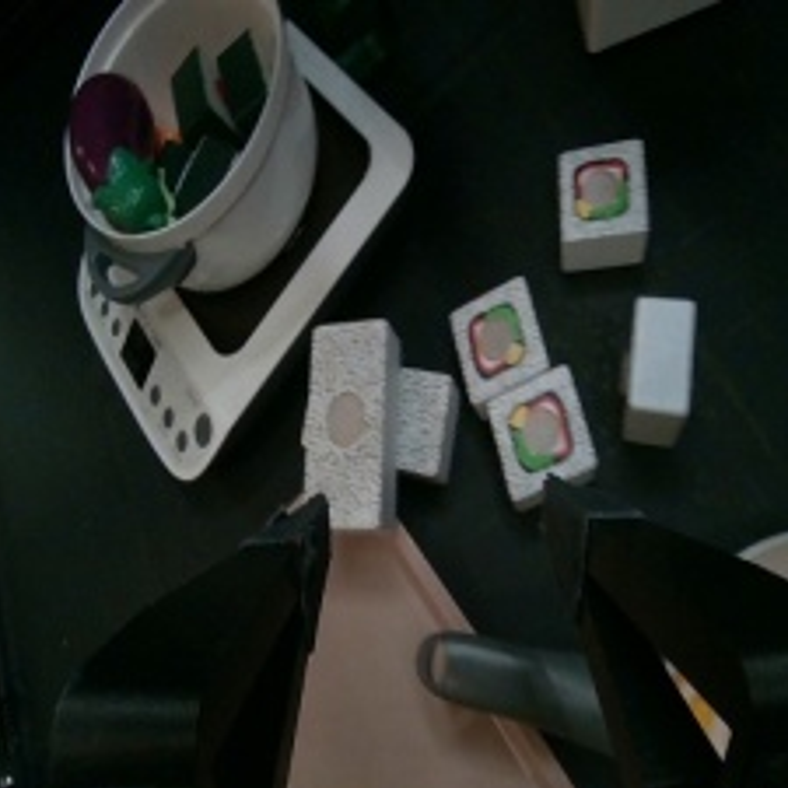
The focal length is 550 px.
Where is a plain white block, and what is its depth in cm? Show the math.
Location: (660, 365)
Edge pixels: (624, 370), (690, 374)
Apparent size = sqrt((690 - 624)**2 + (374 - 370)**2) = 66 px
Real size ~ 2.5 cm
Depth = focal length * real size / apparent size = 550 * 2.5 / 66 = 20.8 cm
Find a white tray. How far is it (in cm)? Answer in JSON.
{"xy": [292, 267], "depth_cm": 29.6}
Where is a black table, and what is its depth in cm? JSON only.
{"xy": [712, 89], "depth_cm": 27.2}
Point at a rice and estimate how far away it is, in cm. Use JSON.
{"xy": [351, 429], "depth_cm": 25.0}
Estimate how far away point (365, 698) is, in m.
0.25
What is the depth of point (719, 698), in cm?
7.7
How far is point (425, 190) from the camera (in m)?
0.31
